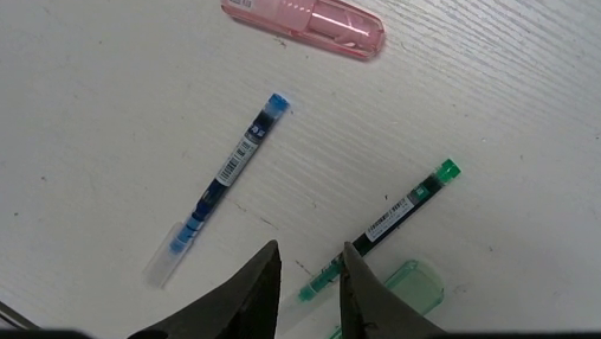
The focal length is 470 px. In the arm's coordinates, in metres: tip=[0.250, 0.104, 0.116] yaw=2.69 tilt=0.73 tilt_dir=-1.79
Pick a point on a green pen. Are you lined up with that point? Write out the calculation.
Green pen: at (395, 219)
Spot straight below the gripper: (359, 196)
Gap right in the image ≈ 0.020 m
Gap up in the image ≈ -0.010 m
Image right, in the arm's axes = (cos(yaw), sin(yaw)) = (cos(2.69), sin(2.69)) = (-0.900, 0.436)
Image up, in the arm's axes = (-sin(yaw), cos(yaw)) = (-0.436, -0.900)
Move = gap right × image right + gap up × image up = 0.020 × (-0.900, 0.436) + (-0.010) × (-0.436, -0.900) = (-0.014, 0.018) m
New position = tip + move = (0.250, 0.104) + (-0.014, 0.018) = (0.236, 0.122) m
Length of the move = √((-0.014)² + 0.018²) = 0.023 m
Lined up (within 0.02 m)? 0.023 ≥ 0.02, so no
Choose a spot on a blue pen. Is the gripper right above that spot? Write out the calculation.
Blue pen: at (225, 176)
Spot straight below the gripper: (359, 196)
Gap right in the image ≈ -0.073 m
Gap up in the image ≈ 0.011 m
Image right, in the arm's axes = (cos(yaw), sin(yaw)) = (cos(2.69), sin(2.69)) = (-0.900, 0.436)
Image up, in the arm's axes = (-sin(yaw), cos(yaw)) = (-0.436, -0.900)
Move = gap right × image right + gap up × image up = -0.073 × (-0.900, 0.436) + 0.011 × (-0.436, -0.900) = (0.061, -0.042) m
New position = tip + move = (0.250, 0.104) + (0.061, -0.042) = (0.311, 0.062) m
Length of the move = √(0.061² + (-0.042)²) = 0.074 m
Lined up (within 0.02 m)? 0.074 ≥ 0.02, so no
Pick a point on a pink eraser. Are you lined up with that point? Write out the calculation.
Pink eraser: at (303, 11)
Spot straight below the gripper: (359, 196)
Gap right in the image ≈ -0.027 m
Gap up in the image ≈ 0.095 m
Image right, in the arm's axes = (cos(yaw), sin(yaw)) = (cos(2.69), sin(2.69)) = (-0.900, 0.436)
Image up, in the arm's axes = (-sin(yaw), cos(yaw)) = (-0.436, -0.900)
Move = gap right × image right + gap up × image up = -0.027 × (-0.900, 0.436) + 0.095 × (-0.436, -0.900) = (-0.017, -0.097) m
New position = tip + move = (0.250, 0.104) + (-0.017, -0.097) = (0.233, 0.007) m
Length of the move = √((-0.017)² + (-0.097)²) = 0.098 m
Lined up (within 0.02 m)? 0.098 ≥ 0.02, so no
